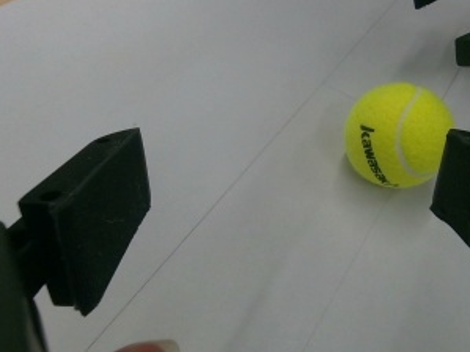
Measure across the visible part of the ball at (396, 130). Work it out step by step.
True size: about 6.4 cm
Endpoints: (378, 184), (413, 85)
Size in the image = sqrt((413 - 378)^2 + (184 - 85)^2) = 105 px
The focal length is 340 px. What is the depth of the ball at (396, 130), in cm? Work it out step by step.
Distance from the camera = focal length * true size / size in the image = 340 * 6.4 / 105 = 20.7 cm
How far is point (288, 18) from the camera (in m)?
0.345
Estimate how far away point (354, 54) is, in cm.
32.1
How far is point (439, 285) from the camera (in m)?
0.204
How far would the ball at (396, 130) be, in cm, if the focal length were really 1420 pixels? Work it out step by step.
Distance from the camera = focal length * true size / size in the image = 1420 * 6.4 / 105 = 86.6 cm
